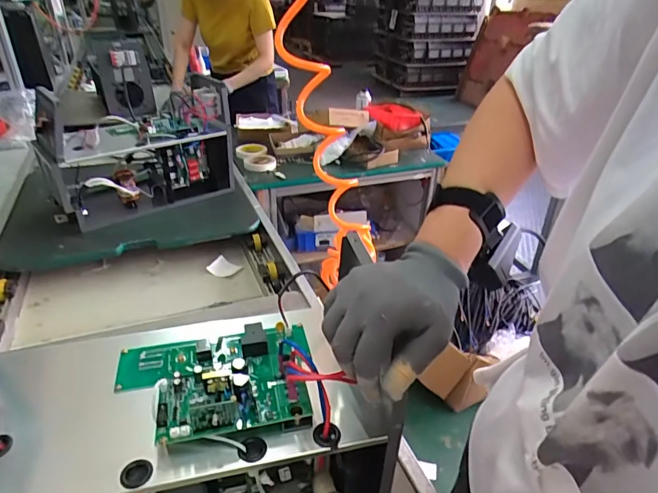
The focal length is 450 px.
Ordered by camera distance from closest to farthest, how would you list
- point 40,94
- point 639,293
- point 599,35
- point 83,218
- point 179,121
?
1. point 639,293
2. point 599,35
3. point 40,94
4. point 83,218
5. point 179,121

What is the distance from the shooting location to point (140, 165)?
122.2 cm

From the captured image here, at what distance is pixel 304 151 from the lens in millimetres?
1723

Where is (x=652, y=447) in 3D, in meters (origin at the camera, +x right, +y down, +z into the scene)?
(0.171, 0.106, 0.239)

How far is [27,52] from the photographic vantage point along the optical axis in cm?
231.0

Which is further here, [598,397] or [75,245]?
[75,245]

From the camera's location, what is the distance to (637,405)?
24.4 cm

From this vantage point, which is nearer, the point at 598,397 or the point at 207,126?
the point at 598,397

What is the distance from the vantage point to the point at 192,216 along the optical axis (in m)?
1.234

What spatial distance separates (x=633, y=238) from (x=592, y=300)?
49mm

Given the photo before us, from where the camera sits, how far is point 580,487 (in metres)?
0.286

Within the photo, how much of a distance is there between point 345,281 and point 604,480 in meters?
0.231

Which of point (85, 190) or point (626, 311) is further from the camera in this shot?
point (85, 190)

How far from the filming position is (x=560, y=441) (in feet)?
0.894

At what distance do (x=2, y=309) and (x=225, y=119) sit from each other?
2.425ft

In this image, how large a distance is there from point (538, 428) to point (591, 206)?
15.6cm

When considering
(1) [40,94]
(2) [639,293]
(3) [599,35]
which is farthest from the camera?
(1) [40,94]

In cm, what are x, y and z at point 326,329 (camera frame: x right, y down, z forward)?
(-0.2, 7.2, 39.1)

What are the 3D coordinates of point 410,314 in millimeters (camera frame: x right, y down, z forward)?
(64, 54, 356)

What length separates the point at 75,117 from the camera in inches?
86.13

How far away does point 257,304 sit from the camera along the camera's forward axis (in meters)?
0.921

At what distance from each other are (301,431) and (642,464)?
27.6cm

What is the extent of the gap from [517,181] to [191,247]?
3.027 feet
